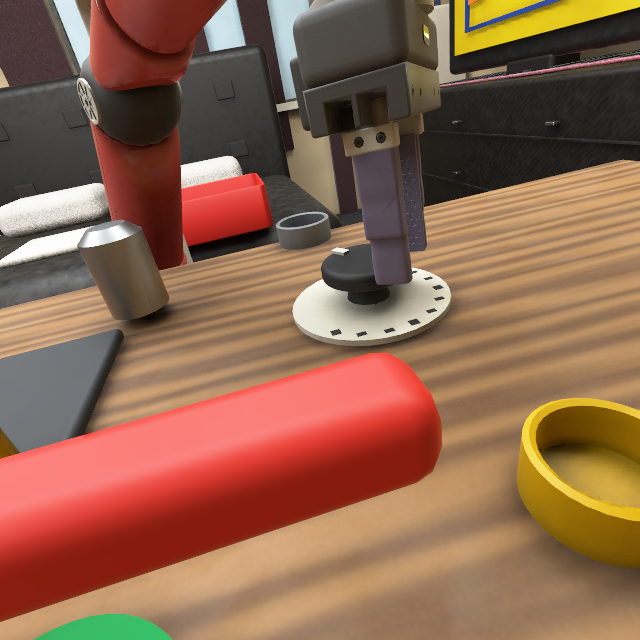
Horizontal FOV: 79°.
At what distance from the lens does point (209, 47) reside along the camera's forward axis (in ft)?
8.902

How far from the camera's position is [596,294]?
0.239 m

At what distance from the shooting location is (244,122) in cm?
259.2

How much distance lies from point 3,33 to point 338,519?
11.558 feet

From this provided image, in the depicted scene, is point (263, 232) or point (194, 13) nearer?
point (194, 13)

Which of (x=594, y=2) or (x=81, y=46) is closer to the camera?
(x=594, y=2)

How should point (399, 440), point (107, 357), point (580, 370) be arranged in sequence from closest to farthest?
1. point (399, 440)
2. point (580, 370)
3. point (107, 357)

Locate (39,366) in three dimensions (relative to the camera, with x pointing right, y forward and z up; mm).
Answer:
(-188, 259, -31)

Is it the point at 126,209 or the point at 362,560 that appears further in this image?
the point at 126,209

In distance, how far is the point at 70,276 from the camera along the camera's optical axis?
1.476 m

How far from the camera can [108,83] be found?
368 mm

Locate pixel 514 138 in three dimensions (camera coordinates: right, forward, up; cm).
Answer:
(76.1, 151.8, 71.0)

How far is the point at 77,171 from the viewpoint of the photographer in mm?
2496

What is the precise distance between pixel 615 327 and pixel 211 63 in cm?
284.0

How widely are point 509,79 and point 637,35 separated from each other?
53.1cm

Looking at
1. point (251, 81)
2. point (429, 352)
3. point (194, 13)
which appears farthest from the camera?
point (251, 81)

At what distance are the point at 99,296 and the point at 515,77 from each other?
6.020 ft

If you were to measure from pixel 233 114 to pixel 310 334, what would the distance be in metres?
2.740

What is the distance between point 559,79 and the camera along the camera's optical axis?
125.9cm

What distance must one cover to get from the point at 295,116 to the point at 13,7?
1836mm

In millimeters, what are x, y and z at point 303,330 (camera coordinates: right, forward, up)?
(-11, 254, -7)

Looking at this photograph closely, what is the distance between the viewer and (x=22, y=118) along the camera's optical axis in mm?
2311

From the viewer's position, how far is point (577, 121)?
123.4 centimetres
